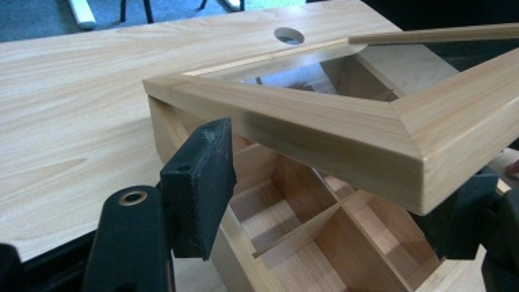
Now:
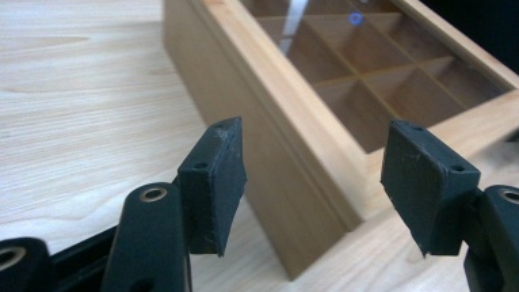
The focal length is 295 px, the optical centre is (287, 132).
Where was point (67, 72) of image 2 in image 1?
[68, 204]
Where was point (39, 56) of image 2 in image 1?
[42, 190]
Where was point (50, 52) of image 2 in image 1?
[52, 183]
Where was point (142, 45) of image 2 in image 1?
[137, 155]
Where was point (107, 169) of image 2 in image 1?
out of view
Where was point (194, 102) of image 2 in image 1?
hidden
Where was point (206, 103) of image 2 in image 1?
hidden
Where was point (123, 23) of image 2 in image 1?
[118, 132]
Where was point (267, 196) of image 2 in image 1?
out of view
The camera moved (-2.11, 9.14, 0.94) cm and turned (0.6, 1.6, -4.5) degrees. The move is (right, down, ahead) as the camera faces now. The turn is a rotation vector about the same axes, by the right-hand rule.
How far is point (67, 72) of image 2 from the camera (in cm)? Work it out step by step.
Match in image 1: (68, 204)
Lens distortion: small
Without the rotation = (68, 204) rotated by (-0.6, -1.6, 4.5) degrees = (49, 191)
Parallax in y = 191 − 72 = 119 px
Pixels from centre = 191 − 132 = 59 px
Depth = (focal length × move down − pixels from centre × move ahead) ÷ parallax = (295 × 9.14 − 59 × 0.94) ÷ 119 = (2696.3 − 55.46) ÷ 119 = 2640.84 ÷ 119 = 22.2 cm
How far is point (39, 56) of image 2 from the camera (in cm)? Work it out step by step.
Match in image 1: (42, 190)
Lens distortion: small
Without the rotation = (42, 190) rotated by (-0.6, -1.6, 4.5) degrees = (23, 174)
Parallax in y = 174 − 56 = 118 px
Pixels from centre = 174 − 132 = 42 px
Depth = (focal length × move down − pixels from centre × move ahead) ÷ parallax = (295 × 9.14 − 42 × 0.94) ÷ 118 = (2696.3 − 39.48) ÷ 118 = 2656.82 ÷ 118 = 22.5 cm
